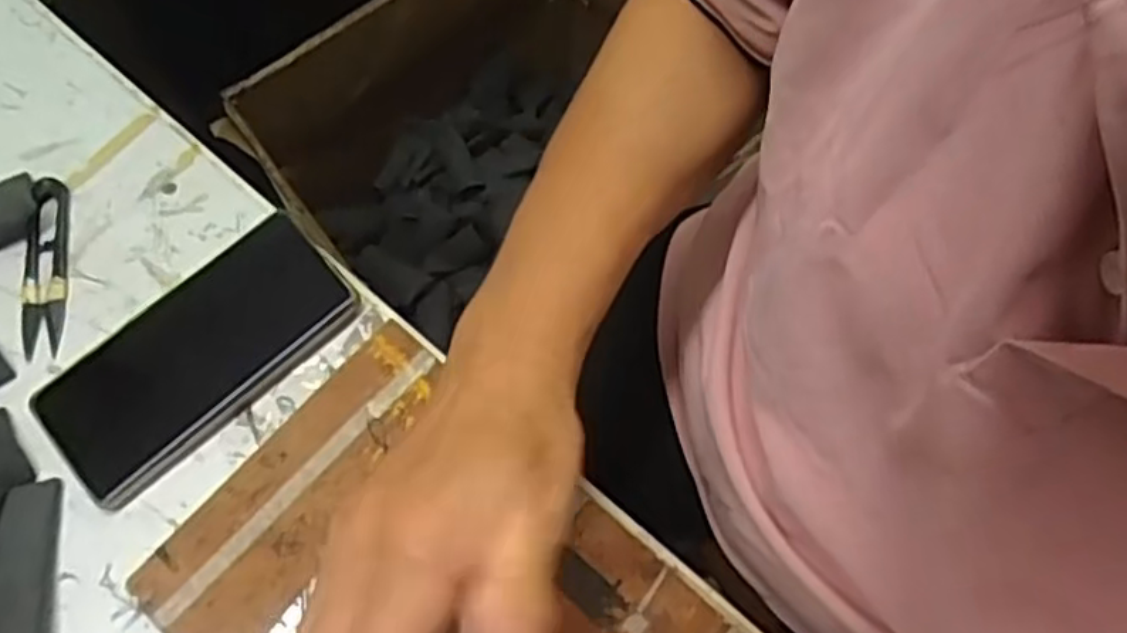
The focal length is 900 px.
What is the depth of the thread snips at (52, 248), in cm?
48.5
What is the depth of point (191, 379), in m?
0.46
